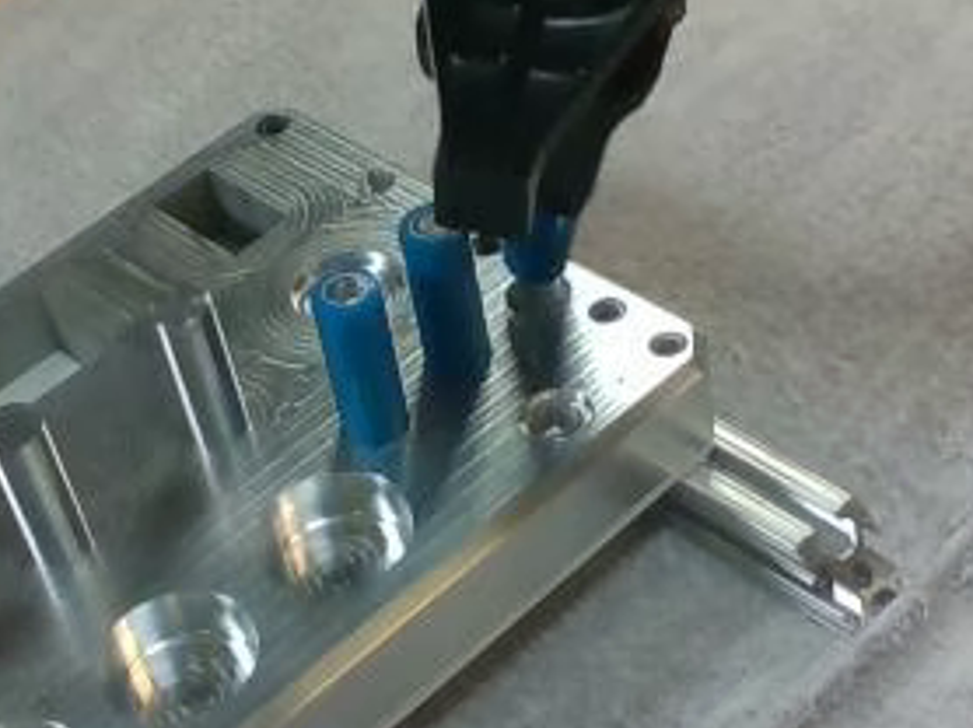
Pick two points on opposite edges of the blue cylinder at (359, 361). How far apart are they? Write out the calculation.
Actual span: about 4.7 cm
Edge pixels: (341, 270), (377, 448)
Span in the image = sqrt((377 - 341)^2 + (448 - 270)^2) = 182 px
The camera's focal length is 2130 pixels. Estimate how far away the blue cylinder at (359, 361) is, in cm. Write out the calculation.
Depth = focal length * actual span / span in the image = 2130 * 4.7 / 182 = 55.0 cm
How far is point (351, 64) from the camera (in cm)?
74.4
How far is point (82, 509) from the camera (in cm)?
53.3
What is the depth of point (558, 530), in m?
0.531
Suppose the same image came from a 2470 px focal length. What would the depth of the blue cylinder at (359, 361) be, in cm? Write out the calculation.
Depth = focal length * actual span / span in the image = 2470 * 4.7 / 182 = 63.8 cm
